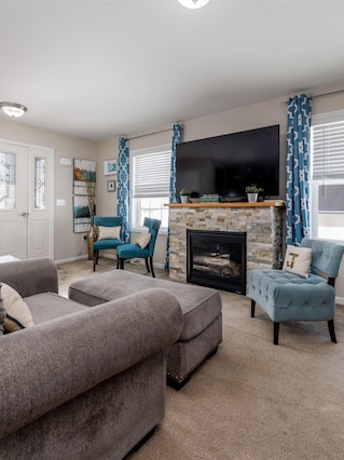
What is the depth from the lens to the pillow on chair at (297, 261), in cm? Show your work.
Edge pixels: (300, 246), (295, 274)
Physical size parallel to the image plane ~ 27.1 cm
Size in pixels = sqrt((300 - 295)**2 + (274 - 246)**2) = 28 px
Focal length ~ 280 px
Distance = focal length * physical size / size in pixels = 280 * 27.1 / 28 = 271.0 cm
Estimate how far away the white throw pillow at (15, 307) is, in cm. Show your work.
Edge pixels: (3, 283), (15, 331)
Physical size parallel to the image plane ~ 21.2 cm
Size in pixels = sqrt((15 - 3)**2 + (331 - 283)**2) = 49 px
Distance = focal length * physical size / size in pixels = 280 * 21.2 / 49 = 121.1 cm
